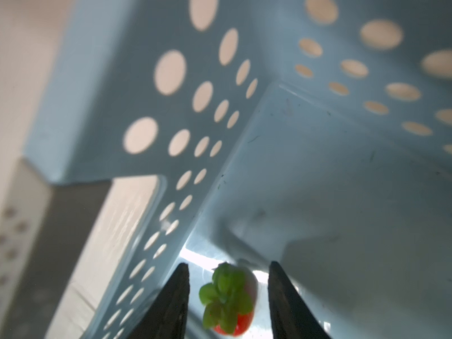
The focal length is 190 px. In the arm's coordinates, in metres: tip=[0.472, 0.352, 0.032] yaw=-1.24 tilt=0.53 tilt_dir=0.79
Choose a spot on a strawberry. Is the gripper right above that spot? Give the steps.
Strawberry: pixel (226, 295)
Where the gripper would land: (228, 263)
Offset right in the image ≈ 0.001 m
Offset up in the image ≈ -0.013 m
Image right, in the arm's axes = (cos(yaw), sin(yaw)) = (cos(-1.24), sin(-1.24)) = (0.325, -0.946)
Image up, in the arm's axes = (-sin(yaw), cos(yaw)) = (0.946, 0.325)
Move = offset right * image right + offset up * image up = 0.001 * (0.325, -0.946) + (-0.013) * (0.946, 0.325) = (-0.012, -0.005) m
Target = tip + move = (0.472, 0.352) + (-0.012, -0.005) = (0.460, 0.347) m
Length of the move = sqrt((-0.012)^2 + (-0.005)^2) = 0.013 m
Lined up (within 0.02 m)? 0.013 < 0.02, so yes
